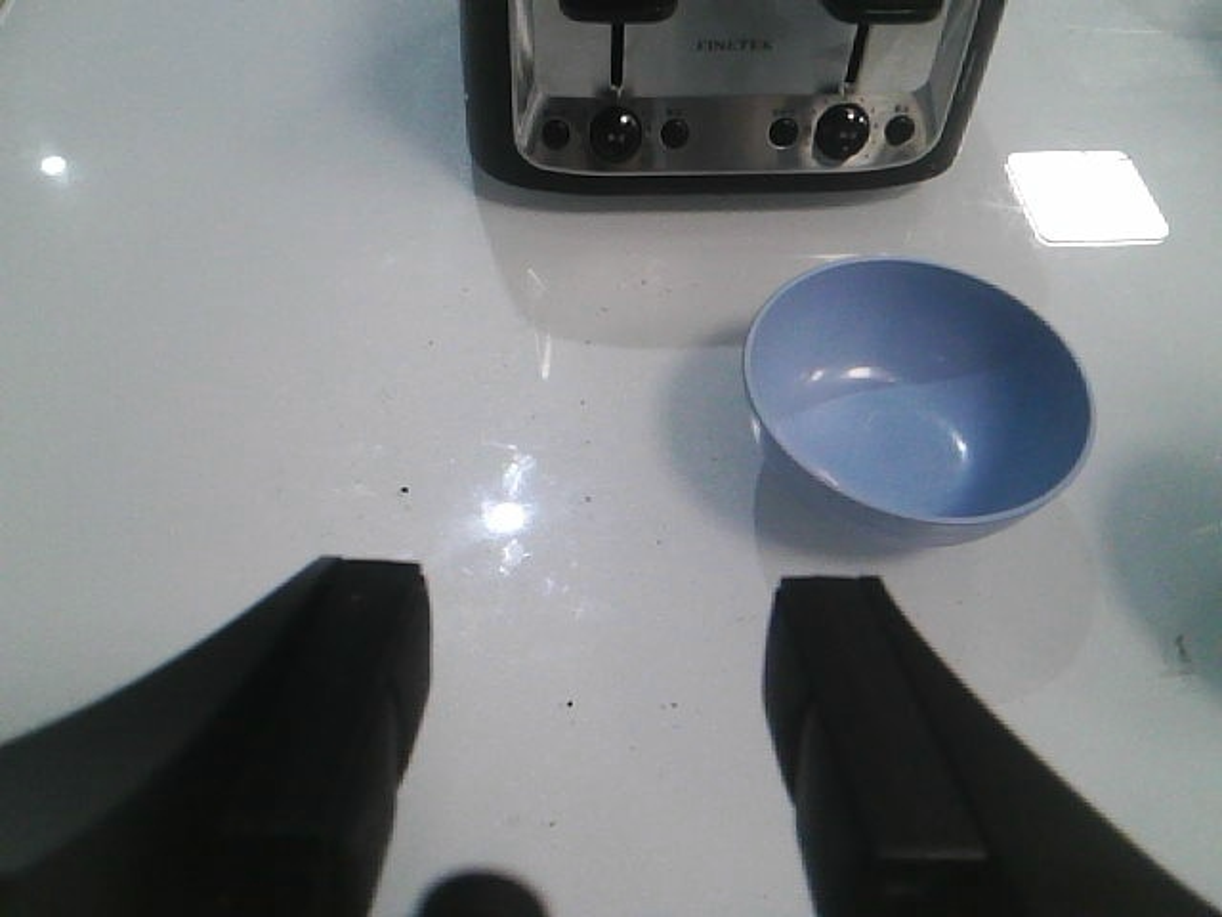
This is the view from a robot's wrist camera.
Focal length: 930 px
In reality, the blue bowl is 13 cm wide.
